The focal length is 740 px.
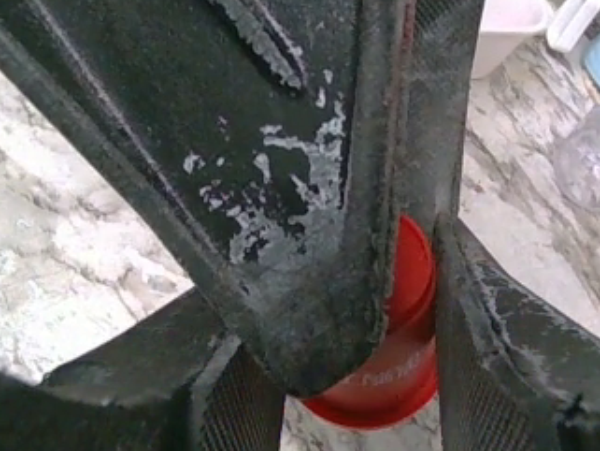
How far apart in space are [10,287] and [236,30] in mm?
261

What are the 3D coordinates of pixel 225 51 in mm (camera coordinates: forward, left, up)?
(81, 8, 19)

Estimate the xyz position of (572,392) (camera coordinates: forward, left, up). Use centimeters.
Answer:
(6.8, -2.5, -1.6)

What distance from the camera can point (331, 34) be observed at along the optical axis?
3.07 inches

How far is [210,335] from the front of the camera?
90mm

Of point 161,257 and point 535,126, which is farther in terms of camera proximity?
point 535,126

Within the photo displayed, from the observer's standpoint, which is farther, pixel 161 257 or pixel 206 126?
pixel 161 257

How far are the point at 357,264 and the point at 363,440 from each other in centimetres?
27.1

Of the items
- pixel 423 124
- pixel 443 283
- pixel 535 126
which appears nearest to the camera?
pixel 443 283

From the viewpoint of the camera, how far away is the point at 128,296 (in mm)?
331

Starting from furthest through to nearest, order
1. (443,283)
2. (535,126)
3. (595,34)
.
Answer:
(595,34) → (535,126) → (443,283)

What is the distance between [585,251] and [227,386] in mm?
444

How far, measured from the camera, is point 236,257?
0.275 feet

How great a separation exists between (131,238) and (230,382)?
28.2cm

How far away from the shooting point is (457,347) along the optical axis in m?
0.084

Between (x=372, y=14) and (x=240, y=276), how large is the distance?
0.032 meters

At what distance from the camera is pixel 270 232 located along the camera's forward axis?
8.3 cm

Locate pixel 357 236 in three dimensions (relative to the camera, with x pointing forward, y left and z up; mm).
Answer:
(81, -6, -1)

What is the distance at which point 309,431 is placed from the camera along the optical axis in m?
0.328

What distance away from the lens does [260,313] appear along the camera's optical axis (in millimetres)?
84

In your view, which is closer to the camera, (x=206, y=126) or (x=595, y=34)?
(x=206, y=126)

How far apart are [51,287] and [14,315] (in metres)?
0.019

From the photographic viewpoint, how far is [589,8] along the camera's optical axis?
551mm
